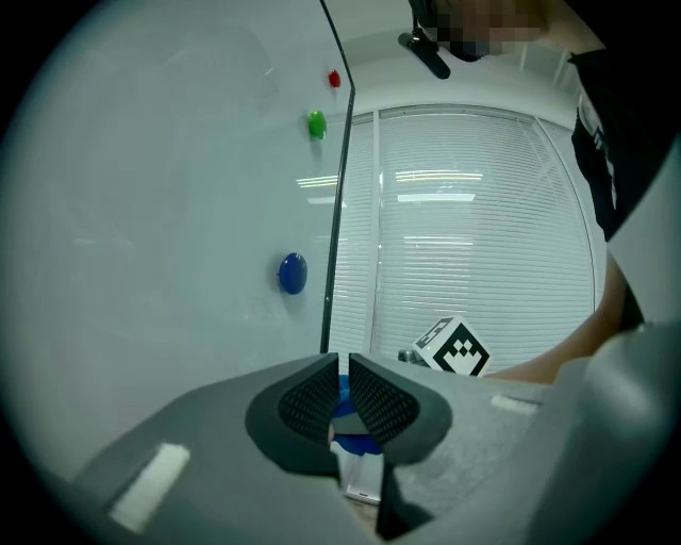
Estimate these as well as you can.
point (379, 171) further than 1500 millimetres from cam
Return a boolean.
False
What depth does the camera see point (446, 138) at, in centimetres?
58.1 centimetres.
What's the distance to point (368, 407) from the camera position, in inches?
3.1 inches.
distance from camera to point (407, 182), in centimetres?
64.1 centimetres.
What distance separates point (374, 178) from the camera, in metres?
0.691 metres.
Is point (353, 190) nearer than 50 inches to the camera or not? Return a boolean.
True
